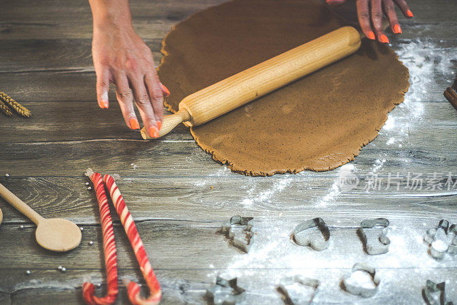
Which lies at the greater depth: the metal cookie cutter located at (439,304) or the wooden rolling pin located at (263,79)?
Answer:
The wooden rolling pin lies farther out.
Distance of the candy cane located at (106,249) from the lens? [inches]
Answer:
26.5 inches from the camera.
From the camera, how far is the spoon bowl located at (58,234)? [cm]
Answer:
Approximately 69.7 centimetres.
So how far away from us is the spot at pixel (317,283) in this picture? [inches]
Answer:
26.0 inches or so.
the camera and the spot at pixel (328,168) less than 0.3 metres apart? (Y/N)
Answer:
N
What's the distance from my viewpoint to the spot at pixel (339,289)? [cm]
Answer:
Looks like 66.4 centimetres.
